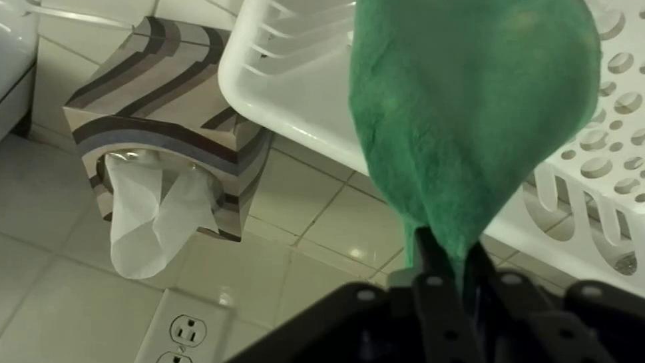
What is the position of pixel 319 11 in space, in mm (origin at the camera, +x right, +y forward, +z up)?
(-1, 308, 105)

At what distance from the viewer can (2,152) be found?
508mm

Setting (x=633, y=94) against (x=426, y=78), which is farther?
(x=633, y=94)

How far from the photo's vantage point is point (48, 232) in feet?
1.577

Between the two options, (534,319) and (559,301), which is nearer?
(534,319)

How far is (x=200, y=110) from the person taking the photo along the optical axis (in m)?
0.330

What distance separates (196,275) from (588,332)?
0.469 metres

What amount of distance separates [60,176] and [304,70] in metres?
0.320

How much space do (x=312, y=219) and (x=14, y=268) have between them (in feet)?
0.927

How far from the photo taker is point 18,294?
43.9 cm

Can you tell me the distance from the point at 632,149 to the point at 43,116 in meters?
0.557

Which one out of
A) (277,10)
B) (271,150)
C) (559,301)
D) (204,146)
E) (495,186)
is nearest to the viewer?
(559,301)

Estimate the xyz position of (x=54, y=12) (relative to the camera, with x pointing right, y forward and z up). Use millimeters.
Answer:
(-217, 422, 137)

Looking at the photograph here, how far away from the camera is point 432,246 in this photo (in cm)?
14.8

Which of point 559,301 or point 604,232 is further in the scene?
point 604,232

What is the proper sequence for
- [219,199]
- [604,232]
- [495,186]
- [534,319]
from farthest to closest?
[604,232]
[219,199]
[495,186]
[534,319]

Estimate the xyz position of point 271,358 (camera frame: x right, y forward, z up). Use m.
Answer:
(-0.010, 0.097, -0.035)

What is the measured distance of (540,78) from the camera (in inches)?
5.90

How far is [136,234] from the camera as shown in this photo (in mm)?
297

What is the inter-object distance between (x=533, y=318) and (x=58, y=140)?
0.538 m

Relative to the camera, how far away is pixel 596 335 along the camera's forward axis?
0.353 feet

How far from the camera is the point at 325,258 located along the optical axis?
1.976 feet
